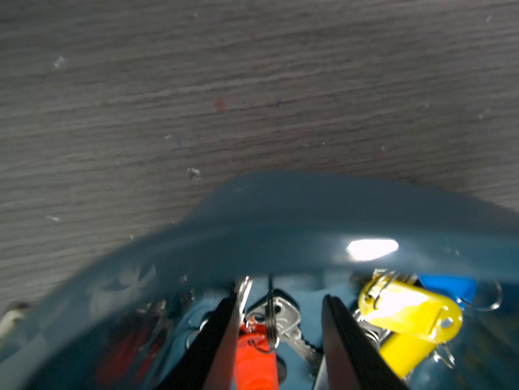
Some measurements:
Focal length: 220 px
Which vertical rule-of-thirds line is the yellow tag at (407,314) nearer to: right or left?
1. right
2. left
1

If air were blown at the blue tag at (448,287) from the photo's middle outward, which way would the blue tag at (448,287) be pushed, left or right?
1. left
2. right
2

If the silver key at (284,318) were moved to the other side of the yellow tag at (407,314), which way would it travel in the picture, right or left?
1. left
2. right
2

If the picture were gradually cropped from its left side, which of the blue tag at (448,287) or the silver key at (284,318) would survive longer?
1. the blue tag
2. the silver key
1

